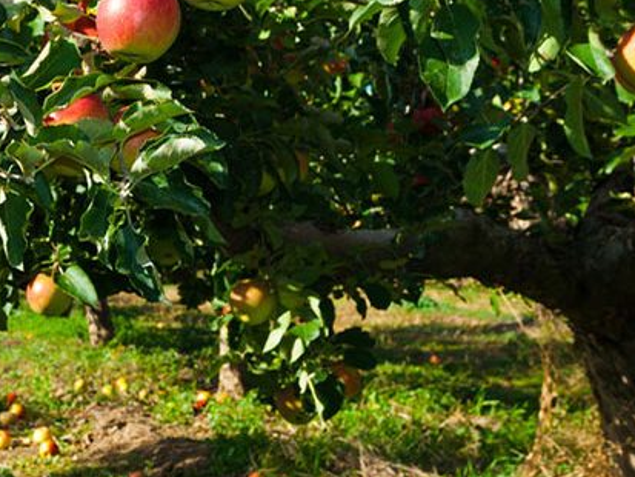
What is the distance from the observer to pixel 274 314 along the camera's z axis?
118 inches

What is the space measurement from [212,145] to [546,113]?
2.36 meters

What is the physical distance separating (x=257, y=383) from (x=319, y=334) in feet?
1.76

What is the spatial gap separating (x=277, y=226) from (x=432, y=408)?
5.30 m

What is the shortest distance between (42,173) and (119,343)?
9844mm

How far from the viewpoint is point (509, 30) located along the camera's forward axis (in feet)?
7.87

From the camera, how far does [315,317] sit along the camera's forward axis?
112 inches

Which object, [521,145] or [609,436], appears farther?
[609,436]

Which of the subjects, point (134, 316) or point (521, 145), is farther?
point (134, 316)

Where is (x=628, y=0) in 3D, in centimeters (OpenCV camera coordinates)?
(75, -60, 271)

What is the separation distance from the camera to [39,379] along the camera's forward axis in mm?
9401

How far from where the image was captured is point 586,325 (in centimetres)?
503

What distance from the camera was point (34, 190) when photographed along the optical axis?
1597 millimetres

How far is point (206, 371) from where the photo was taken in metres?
9.87

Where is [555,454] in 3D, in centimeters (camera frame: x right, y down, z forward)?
(106, 99, 517)

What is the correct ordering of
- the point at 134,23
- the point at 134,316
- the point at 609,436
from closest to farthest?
the point at 134,23, the point at 609,436, the point at 134,316

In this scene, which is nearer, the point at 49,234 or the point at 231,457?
the point at 49,234

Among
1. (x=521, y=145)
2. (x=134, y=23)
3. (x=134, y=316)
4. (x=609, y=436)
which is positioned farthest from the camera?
(x=134, y=316)

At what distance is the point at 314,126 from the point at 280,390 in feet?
3.14

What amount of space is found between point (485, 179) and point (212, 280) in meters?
0.96

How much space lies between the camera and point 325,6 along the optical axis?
10.8ft

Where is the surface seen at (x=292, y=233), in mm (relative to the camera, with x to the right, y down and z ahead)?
(-78, -17, 2974)

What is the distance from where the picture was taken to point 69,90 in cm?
175
